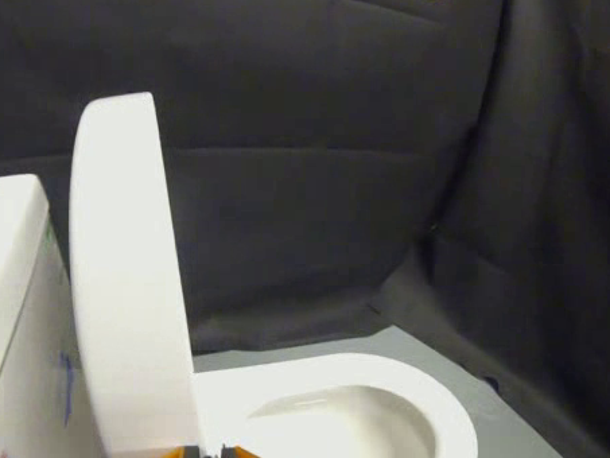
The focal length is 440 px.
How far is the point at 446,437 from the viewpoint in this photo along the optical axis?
0.47 m

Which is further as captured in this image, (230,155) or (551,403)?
(551,403)

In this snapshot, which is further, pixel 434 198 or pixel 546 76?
pixel 434 198

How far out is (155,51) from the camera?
665 mm

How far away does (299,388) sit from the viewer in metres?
0.51

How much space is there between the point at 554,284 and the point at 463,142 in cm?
49.7

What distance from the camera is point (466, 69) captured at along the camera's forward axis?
103.0 cm

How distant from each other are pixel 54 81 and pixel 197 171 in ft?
1.08

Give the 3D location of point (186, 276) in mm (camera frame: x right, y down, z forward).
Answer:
(-256, 118, 929)

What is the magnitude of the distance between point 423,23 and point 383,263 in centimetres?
74.1

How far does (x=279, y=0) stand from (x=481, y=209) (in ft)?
2.68

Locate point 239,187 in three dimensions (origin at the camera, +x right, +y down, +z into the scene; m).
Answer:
(-0.130, -0.096, 0.881)

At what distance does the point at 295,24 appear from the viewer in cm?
76.2

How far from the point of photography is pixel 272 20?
736 mm

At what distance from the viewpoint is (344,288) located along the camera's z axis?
1223 millimetres

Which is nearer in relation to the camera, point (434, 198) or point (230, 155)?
point (230, 155)

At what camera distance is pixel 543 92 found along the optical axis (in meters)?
0.99

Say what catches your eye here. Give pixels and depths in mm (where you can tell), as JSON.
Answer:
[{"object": "open bowl", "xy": [414, 403], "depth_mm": 512}, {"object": "toilet lid", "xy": [128, 280]}]
